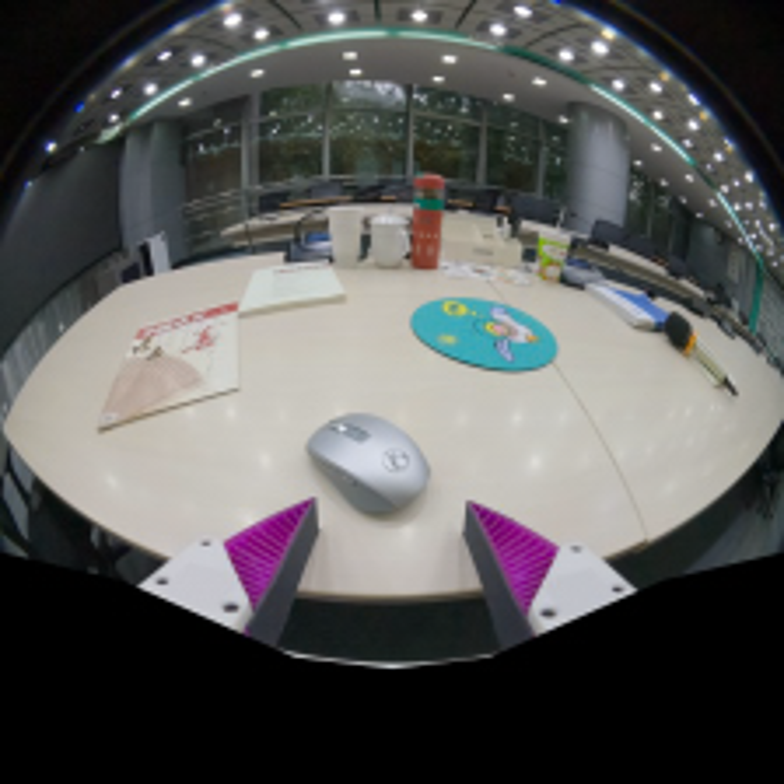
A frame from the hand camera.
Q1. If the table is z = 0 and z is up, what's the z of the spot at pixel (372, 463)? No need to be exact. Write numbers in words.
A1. three centimetres

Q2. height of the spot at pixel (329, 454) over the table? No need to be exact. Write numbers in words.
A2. three centimetres

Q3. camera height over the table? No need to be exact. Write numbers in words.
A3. twenty centimetres

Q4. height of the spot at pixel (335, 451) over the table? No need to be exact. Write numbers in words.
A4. three centimetres

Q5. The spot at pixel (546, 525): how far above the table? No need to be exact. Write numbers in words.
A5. zero centimetres

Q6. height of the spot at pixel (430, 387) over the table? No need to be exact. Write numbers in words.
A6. zero centimetres

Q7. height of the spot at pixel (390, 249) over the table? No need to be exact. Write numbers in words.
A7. four centimetres

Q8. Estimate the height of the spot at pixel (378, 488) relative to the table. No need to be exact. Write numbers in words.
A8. three centimetres

